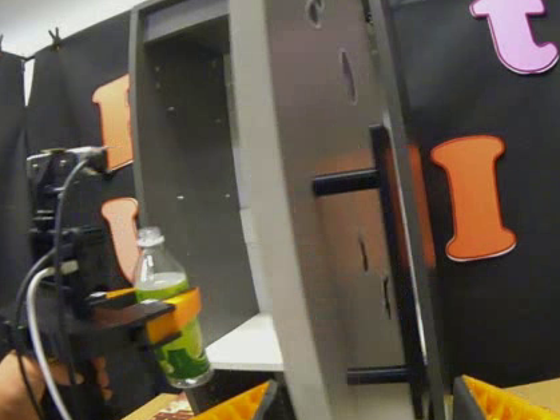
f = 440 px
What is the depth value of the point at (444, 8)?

84.2 centimeters.

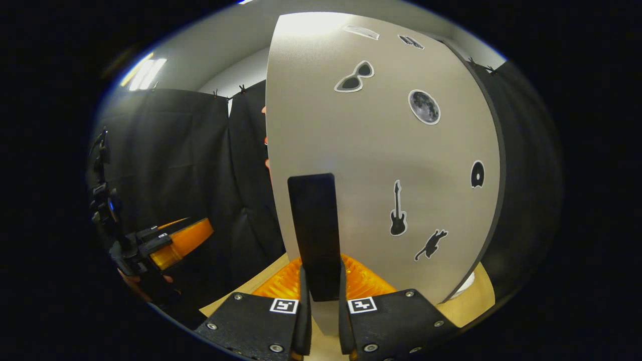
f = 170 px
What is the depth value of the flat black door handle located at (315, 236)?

11.6 centimeters.

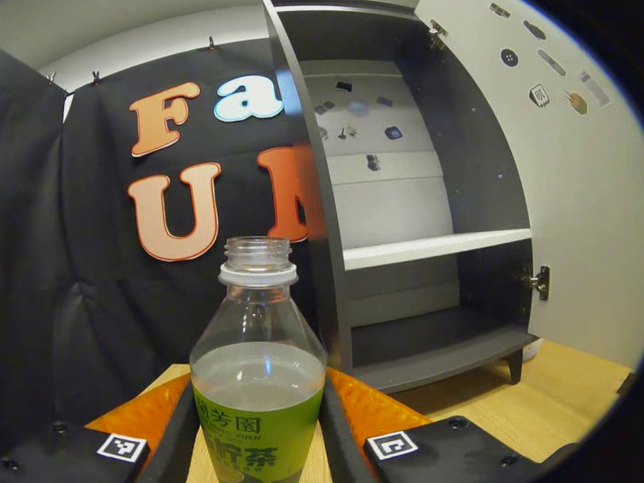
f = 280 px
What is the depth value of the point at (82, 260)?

63.0 centimeters.

